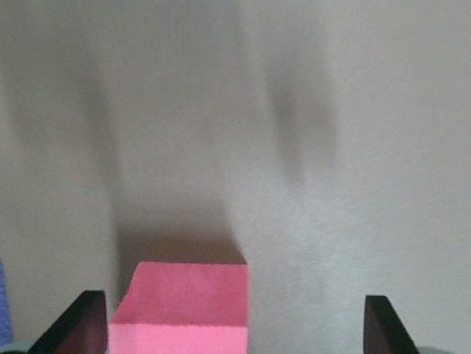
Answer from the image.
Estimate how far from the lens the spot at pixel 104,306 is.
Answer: 155 millimetres
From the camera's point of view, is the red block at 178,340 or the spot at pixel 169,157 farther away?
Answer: the spot at pixel 169,157
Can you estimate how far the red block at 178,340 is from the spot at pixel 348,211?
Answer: 111 millimetres
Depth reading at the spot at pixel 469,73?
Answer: 216 millimetres
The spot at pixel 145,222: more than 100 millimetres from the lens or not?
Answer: yes
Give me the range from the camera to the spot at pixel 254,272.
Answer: 245 millimetres
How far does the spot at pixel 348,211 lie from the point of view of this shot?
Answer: 235 millimetres
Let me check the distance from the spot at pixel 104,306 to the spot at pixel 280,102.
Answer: 126 millimetres
